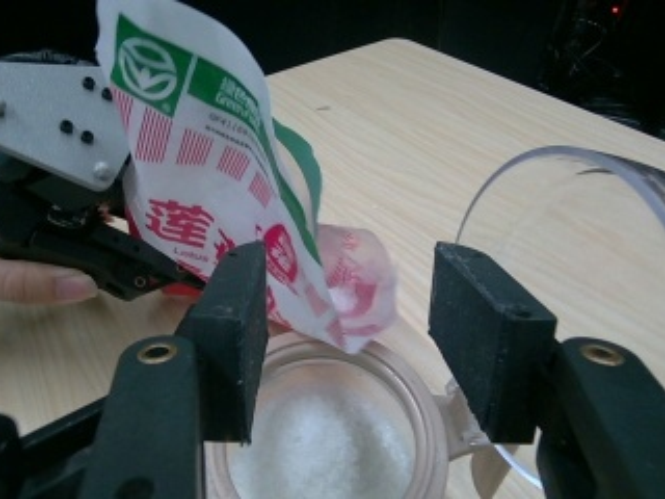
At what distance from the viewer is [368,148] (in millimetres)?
431

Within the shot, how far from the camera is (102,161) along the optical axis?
0.162 m

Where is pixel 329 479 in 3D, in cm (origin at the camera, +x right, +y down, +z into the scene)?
(-0.1, 8.2, 16.0)

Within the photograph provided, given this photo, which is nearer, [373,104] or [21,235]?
[21,235]

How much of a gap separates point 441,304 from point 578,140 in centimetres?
42.6

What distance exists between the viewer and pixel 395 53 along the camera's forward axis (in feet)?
1.971

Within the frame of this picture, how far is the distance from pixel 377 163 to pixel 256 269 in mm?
340

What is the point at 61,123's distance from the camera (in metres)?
0.152

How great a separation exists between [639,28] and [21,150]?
6.604ft

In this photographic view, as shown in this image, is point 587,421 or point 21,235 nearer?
point 587,421

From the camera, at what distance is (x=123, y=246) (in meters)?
0.205

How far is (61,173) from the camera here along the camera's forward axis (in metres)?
0.154

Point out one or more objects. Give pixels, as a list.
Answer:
- hinged lid (601, 281)

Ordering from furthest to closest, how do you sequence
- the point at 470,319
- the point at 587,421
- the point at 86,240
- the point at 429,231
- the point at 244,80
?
the point at 429,231, the point at 86,240, the point at 244,80, the point at 470,319, the point at 587,421

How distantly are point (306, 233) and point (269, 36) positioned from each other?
1.293 m

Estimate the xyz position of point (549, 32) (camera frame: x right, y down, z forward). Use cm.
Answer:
(67.6, -67.8, 143.1)

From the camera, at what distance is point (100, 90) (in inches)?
6.42

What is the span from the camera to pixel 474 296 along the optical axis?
0.273ft
